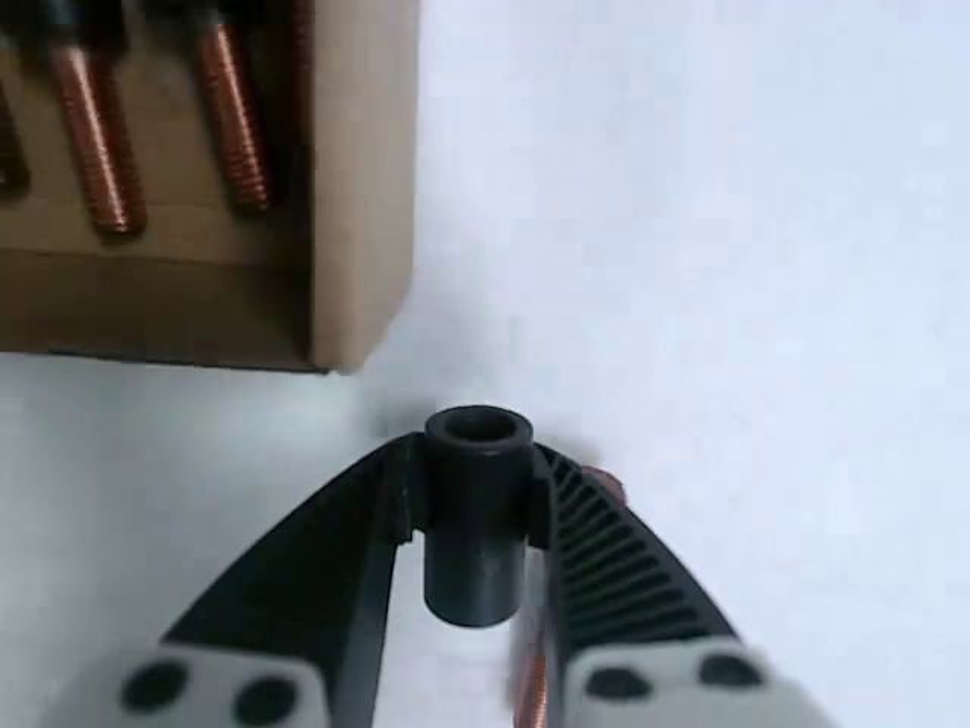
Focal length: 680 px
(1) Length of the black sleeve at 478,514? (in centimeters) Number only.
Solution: 4.2
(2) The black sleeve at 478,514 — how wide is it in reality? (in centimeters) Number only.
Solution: 2.1
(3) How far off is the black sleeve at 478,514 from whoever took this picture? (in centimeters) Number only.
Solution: 12.1
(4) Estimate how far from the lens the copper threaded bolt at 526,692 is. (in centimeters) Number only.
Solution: 16.7
